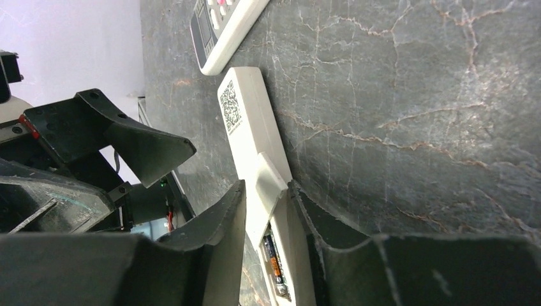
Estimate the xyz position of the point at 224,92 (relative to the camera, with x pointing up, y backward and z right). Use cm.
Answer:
(4.0, -18.0, -2.9)

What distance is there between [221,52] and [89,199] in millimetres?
124

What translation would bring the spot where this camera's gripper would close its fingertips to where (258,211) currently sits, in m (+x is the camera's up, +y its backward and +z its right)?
(-0.016, -0.008, -0.004)

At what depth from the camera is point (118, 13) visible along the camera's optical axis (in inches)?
21.07

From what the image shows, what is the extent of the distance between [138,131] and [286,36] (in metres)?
0.14

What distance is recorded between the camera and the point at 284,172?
15.9cm

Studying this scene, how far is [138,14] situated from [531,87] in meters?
0.64

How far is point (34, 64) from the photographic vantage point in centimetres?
51.6

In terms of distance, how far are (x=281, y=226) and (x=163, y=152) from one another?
124 mm

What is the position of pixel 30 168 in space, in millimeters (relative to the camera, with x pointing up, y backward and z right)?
(-9, -160, -140)

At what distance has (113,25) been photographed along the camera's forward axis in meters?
0.54

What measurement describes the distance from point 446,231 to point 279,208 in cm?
7.6

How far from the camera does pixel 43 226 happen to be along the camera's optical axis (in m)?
0.16

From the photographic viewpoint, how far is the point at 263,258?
0.522 ft

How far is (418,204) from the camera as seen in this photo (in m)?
0.10

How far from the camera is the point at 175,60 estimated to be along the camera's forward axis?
0.34m

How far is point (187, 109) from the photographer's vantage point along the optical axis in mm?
327

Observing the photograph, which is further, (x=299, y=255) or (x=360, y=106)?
(x=360, y=106)

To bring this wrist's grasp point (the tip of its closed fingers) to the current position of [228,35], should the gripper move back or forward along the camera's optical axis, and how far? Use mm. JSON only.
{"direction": "forward", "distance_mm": 29}

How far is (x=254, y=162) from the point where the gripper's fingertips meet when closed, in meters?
0.02

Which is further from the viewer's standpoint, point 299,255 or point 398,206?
point 398,206

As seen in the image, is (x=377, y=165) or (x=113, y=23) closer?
(x=377, y=165)

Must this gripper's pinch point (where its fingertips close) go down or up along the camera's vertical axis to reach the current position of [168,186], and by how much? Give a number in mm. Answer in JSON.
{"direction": "down", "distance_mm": 34}

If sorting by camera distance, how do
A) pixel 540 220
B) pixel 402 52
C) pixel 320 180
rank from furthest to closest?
pixel 320 180
pixel 402 52
pixel 540 220

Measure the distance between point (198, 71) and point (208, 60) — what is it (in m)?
0.07

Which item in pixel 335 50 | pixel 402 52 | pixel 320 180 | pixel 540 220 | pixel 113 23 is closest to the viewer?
pixel 540 220

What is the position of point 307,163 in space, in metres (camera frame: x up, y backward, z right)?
(-0.005, -0.151, 0.021)
